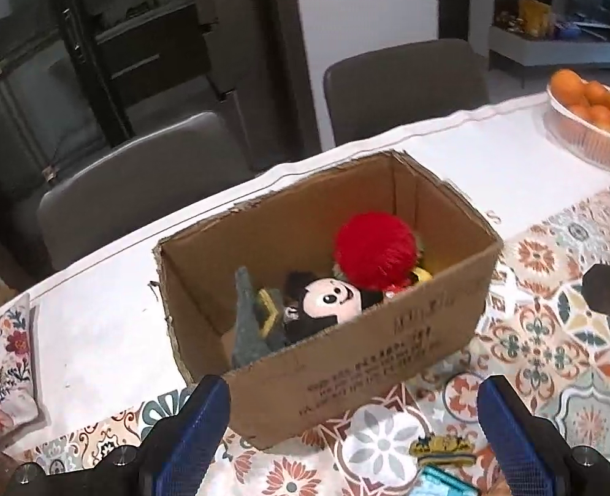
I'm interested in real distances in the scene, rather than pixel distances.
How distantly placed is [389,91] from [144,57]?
2.77m

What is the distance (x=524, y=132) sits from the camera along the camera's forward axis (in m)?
0.58

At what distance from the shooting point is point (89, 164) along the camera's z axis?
53.7 cm

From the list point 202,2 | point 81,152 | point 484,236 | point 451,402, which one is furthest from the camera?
point 81,152

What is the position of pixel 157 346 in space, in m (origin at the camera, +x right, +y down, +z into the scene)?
(-0.176, 0.112, 0.411)

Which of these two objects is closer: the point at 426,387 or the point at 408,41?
the point at 426,387

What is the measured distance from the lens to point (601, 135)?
446mm

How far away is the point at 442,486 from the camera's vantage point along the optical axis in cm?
23.6

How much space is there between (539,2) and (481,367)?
2709 millimetres

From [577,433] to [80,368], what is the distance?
1.868 ft

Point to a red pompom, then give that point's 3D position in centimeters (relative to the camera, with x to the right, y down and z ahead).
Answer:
(373, 249), at (6.1, 0.1, 33.6)

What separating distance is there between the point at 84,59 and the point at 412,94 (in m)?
1.11

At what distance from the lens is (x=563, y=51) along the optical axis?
195.9cm

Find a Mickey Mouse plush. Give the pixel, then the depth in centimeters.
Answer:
[327, 302], 33.2 centimeters

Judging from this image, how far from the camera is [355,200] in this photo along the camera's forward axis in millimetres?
353

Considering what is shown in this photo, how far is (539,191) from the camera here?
471mm

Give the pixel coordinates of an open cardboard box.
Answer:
[358,348]

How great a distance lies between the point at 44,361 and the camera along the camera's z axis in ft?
1.40

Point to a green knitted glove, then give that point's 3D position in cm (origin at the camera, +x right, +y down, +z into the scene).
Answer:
(248, 332), at (-4.7, 6.8, 30.2)

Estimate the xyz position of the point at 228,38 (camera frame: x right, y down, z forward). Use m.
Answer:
(-0.328, -0.838, 1.330)

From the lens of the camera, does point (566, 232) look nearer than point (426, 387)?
No
